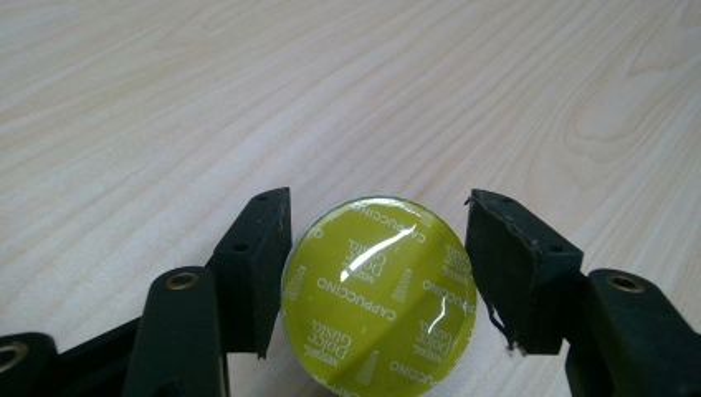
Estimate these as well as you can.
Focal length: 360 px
(1) Say which is more distant from the camera: the point at (336,250) or the point at (629,22).
Solution: The point at (629,22).
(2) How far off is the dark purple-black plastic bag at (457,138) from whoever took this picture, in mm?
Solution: I don't see the dark purple-black plastic bag anywhere in the frame.
(3) Any yellow-green coffee capsule in view?
Solution: Yes.
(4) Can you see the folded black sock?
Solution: No.
(5) Locate a wooden table and estimate the distance from the camera (mm).
Solution: (248,100), 164 millimetres
